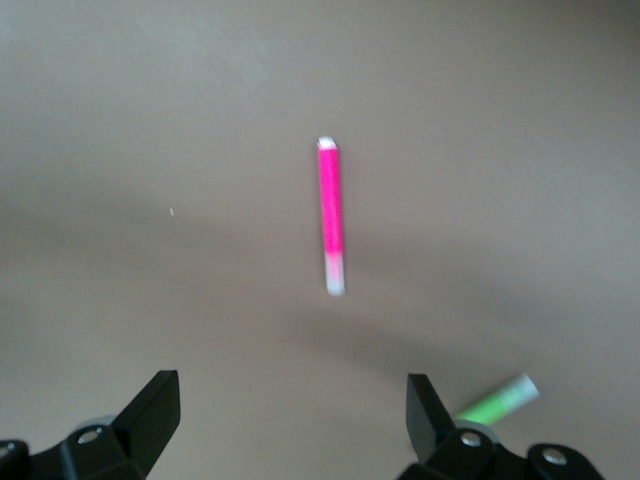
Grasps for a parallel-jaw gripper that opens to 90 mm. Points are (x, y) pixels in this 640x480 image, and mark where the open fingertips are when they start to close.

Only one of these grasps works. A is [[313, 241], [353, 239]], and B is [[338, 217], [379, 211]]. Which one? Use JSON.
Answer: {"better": "A", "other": "finger_hits_object"}

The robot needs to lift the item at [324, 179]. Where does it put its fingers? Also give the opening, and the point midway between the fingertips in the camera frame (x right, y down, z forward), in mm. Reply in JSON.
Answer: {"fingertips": [[308, 215], [356, 213]], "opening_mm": 42, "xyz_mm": [9, -24, 340]}

